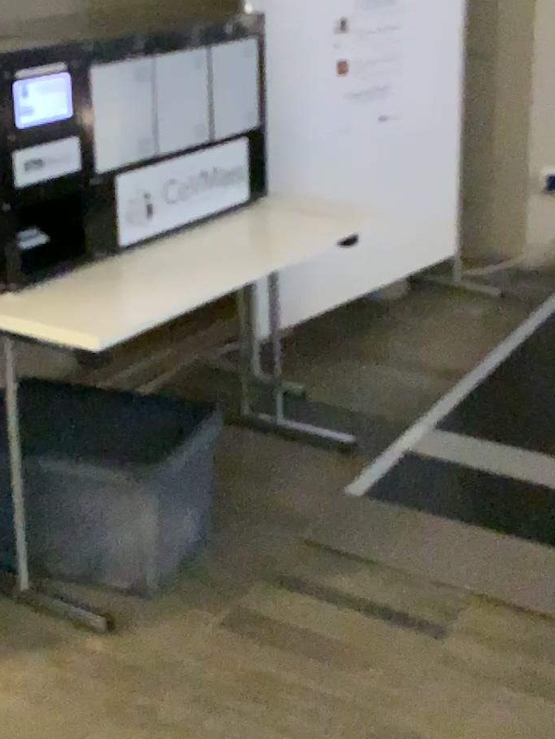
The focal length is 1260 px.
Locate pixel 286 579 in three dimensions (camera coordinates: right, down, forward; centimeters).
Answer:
(2, 48, 300)

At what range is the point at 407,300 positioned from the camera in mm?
4766

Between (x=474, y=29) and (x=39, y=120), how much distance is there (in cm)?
257

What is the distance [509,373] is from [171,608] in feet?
4.99

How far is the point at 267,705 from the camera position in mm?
2540

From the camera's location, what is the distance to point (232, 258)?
9.77 feet

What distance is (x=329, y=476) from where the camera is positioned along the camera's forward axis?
136 inches

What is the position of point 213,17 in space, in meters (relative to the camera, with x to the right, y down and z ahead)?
(-0.23, -1.27, 4.44)

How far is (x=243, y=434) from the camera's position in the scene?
3.72 meters

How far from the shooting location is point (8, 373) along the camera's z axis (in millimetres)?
3172

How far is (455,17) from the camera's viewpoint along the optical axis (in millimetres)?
4593

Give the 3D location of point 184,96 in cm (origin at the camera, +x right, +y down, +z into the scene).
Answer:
(-23, -68, 309)

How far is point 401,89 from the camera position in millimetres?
4355

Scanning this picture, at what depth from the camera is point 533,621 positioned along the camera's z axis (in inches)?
110
